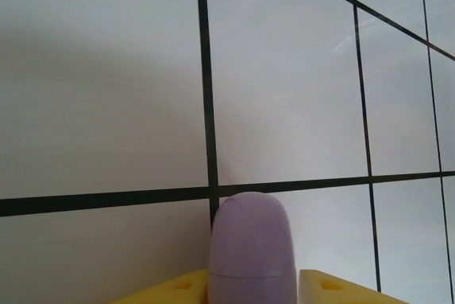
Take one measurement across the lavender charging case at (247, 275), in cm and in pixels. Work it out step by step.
Real size ≈ 2.1 cm
Endpoints: (209, 275), (296, 275)
Size in pixels = 296 - 209 = 87 px
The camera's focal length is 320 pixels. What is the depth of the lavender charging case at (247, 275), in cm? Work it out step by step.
Depth = focal length × real size / size in pixels = 320 × 2.1 / 87 = 7.7 cm
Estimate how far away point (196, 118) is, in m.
0.105
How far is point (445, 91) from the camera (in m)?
0.254
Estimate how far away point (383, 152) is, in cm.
18.2
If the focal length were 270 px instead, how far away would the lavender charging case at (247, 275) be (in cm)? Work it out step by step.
Depth = focal length × real size / size in pixels = 270 × 2.1 / 87 = 6.5 cm
